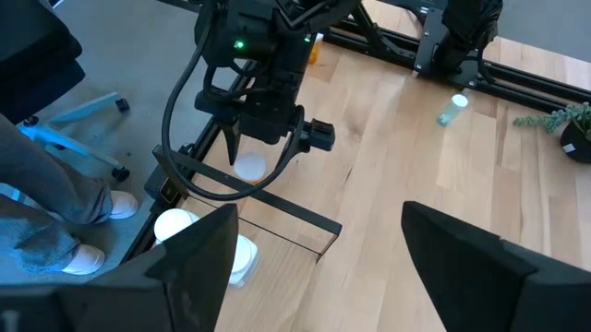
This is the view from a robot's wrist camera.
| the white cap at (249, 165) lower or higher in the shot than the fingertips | Higher. |
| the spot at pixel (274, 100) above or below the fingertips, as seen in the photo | Above. |
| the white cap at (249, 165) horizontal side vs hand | Left. |
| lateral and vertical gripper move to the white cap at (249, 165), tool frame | Left: 7.7 cm, down: 10.5 cm. |
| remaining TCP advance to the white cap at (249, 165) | 32.7 cm. |
